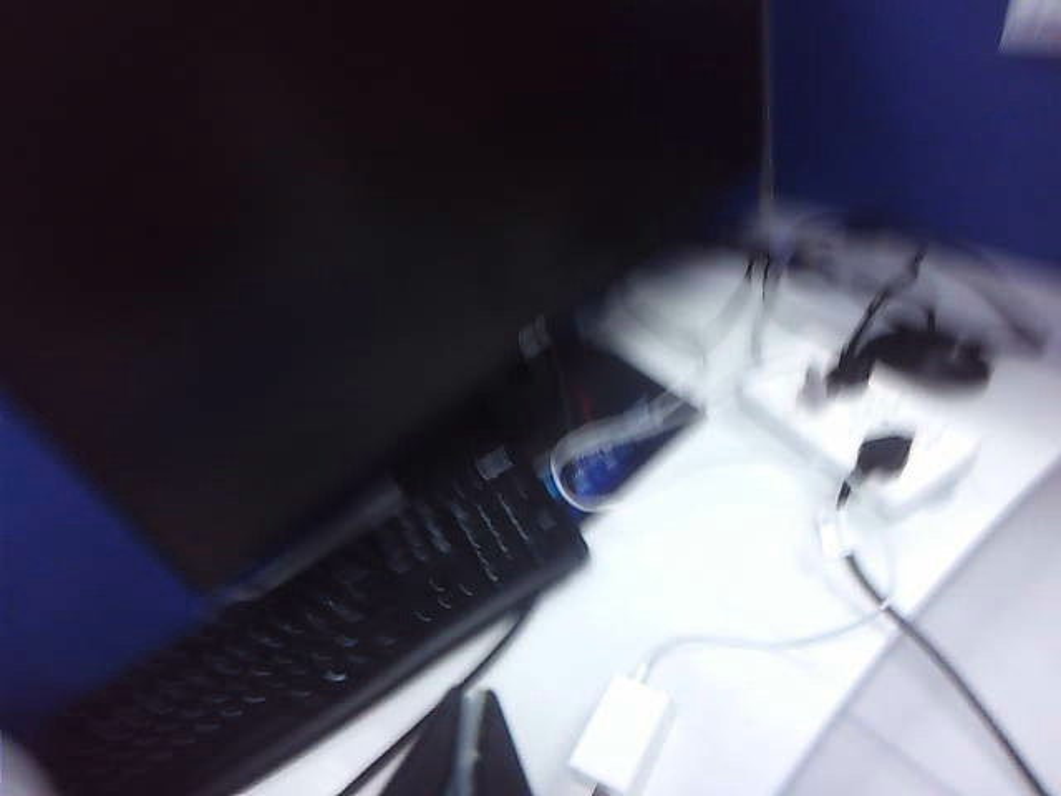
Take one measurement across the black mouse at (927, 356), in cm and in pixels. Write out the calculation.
Physical span ≈ 5.0 cm
Edges: (921, 380), (936, 328)
Apparent span = √((936 - 921)² + (380 - 328)²) = 54 px
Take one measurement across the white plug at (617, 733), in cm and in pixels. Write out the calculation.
Physical span ≈ 4.9 cm
Edges: (589, 719), (657, 753)
Apparent span = √((657 - 589)² + (753 - 719)²) = 76 px
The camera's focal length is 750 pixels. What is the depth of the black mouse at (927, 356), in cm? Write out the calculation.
Distance from the camera = focal length · physical span / apparent span = 750 · 5.0 / 54 = 69.4 cm
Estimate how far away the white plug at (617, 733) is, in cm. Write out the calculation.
Distance from the camera = focal length · physical span / apparent span = 750 · 4.9 / 76 = 48.4 cm
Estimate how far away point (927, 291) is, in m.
0.84
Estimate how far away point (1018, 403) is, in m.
0.64
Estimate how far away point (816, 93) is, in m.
0.89
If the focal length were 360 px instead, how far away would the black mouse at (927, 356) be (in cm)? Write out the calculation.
Distance from the camera = focal length · physical span / apparent span = 360 · 5.0 / 54 = 33.3 cm
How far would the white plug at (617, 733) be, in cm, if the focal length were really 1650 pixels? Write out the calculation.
Distance from the camera = focal length · physical span / apparent span = 1650 · 4.9 / 76 = 106.4 cm
